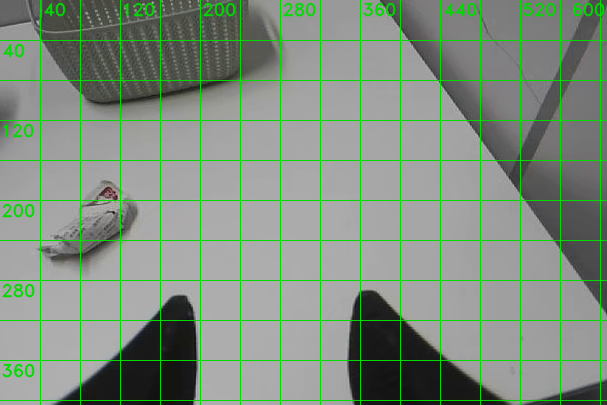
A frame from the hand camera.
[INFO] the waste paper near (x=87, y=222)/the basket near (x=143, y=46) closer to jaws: The waste paper
